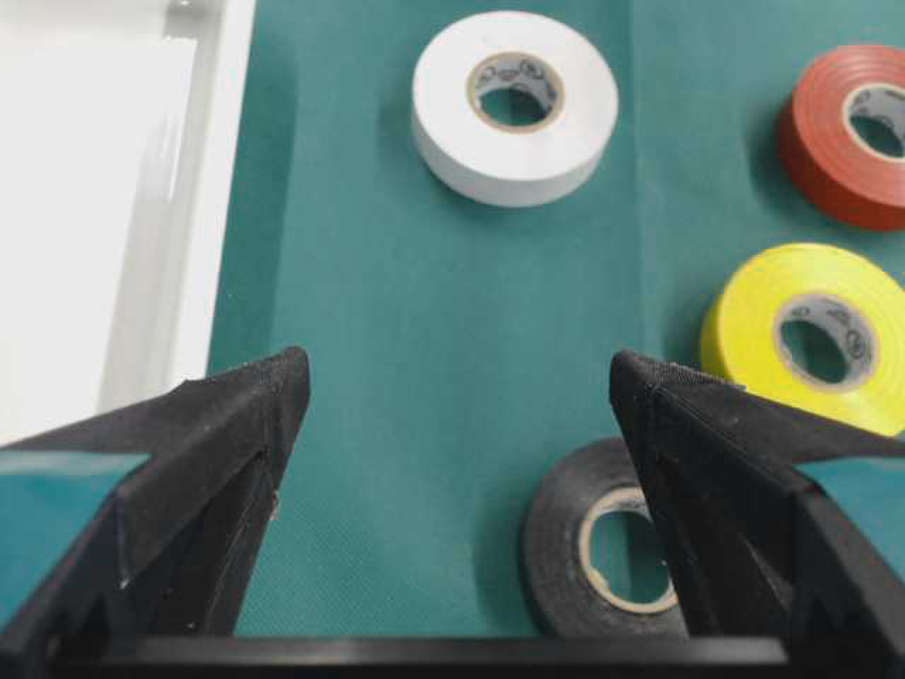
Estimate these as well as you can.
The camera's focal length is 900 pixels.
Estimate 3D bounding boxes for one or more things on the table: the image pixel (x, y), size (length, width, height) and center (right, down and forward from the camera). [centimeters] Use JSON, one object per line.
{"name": "white tape roll", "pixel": [485, 160], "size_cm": [7.5, 7.2, 1.9], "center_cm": [2.2, -8.5, 33.5]}

